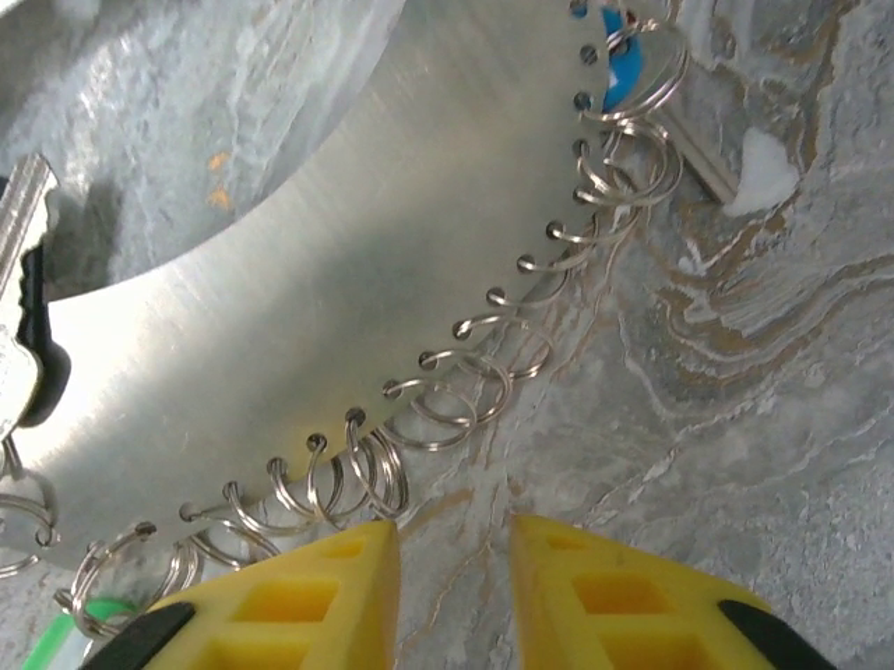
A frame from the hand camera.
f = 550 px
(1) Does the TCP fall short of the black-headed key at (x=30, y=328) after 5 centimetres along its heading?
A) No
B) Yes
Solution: A
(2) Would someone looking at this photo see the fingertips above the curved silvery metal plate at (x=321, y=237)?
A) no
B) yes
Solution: A
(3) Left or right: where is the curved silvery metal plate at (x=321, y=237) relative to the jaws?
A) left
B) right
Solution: A
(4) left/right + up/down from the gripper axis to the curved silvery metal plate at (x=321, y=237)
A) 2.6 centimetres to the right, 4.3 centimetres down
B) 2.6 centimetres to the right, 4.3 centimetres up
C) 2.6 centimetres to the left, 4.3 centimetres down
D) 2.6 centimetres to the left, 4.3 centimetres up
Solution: D
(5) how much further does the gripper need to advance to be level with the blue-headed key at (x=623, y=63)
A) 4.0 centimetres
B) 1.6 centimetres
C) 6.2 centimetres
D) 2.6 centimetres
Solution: C
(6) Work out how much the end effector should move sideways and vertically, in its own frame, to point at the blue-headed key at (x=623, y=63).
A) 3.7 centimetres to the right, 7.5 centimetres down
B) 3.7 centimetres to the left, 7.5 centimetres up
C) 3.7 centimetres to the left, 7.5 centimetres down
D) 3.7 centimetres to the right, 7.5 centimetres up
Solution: D
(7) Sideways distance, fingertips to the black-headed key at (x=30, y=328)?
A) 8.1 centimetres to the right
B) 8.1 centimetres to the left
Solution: B
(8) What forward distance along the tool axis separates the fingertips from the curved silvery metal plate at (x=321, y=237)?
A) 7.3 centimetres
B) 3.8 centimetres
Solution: B
